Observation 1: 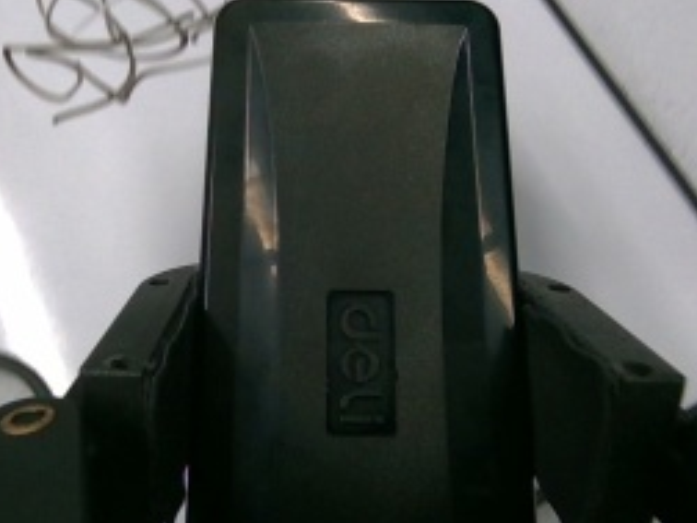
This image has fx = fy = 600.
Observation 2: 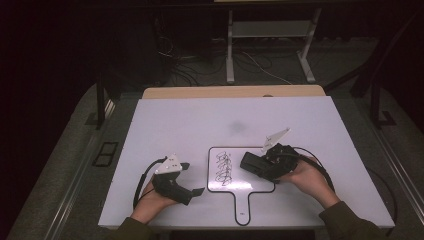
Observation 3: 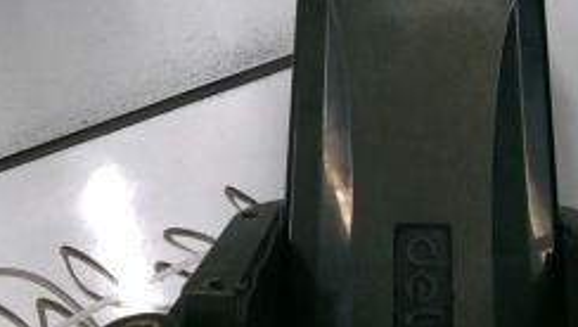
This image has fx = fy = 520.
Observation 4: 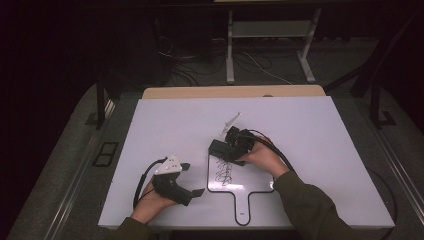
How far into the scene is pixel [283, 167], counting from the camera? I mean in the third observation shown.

12.6 cm.

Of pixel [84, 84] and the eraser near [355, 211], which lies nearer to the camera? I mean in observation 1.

The eraser near [355, 211].

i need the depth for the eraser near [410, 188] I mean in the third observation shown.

7.9 cm.

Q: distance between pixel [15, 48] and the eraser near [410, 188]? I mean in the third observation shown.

12.0 cm.

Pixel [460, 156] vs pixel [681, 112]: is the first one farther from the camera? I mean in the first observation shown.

No.

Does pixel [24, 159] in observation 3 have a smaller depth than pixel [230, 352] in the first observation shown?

No.

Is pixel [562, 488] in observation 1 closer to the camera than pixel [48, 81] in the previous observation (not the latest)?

Yes.

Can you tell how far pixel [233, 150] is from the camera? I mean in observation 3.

12.9 cm.

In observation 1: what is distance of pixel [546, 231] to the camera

15.0 cm.

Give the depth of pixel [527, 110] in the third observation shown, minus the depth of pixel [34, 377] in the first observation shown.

-5.1 cm.

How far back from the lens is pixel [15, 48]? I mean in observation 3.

15.0 cm.

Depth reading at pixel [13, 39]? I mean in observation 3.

15.1 cm.

